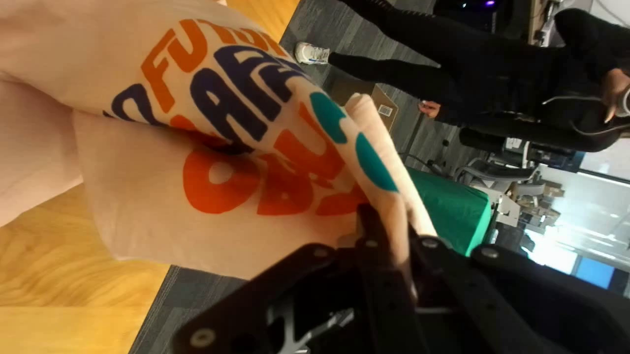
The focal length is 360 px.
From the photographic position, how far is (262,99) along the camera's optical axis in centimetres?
17.1

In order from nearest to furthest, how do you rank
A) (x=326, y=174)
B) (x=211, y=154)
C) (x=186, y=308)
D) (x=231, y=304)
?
(x=231, y=304), (x=326, y=174), (x=211, y=154), (x=186, y=308)

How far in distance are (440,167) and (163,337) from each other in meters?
3.171

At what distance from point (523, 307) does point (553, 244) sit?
18.531ft

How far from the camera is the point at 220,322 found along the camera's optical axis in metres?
0.089

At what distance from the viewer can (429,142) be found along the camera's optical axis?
3526mm

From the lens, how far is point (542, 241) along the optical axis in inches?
189.50

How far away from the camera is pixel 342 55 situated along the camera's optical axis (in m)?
1.737

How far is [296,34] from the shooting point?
1.700m

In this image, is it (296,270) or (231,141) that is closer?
(296,270)

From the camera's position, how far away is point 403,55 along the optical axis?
2627mm

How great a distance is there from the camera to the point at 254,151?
0.603 feet

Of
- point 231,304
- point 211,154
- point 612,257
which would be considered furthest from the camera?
point 612,257

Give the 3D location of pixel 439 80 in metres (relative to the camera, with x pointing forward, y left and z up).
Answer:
(1.367, -0.464, 0.375)

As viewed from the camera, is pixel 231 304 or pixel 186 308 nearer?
pixel 231 304

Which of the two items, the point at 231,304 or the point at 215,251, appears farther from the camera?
the point at 215,251

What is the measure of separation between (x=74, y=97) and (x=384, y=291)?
0.707 feet

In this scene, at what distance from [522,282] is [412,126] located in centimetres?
308.3

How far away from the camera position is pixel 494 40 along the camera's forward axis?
1.295 m

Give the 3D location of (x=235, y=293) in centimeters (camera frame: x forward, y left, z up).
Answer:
(9.9, 2.2, -3.2)

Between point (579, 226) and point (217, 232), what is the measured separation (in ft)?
17.697

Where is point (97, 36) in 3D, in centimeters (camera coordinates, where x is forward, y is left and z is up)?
(20.6, 12.5, 8.1)
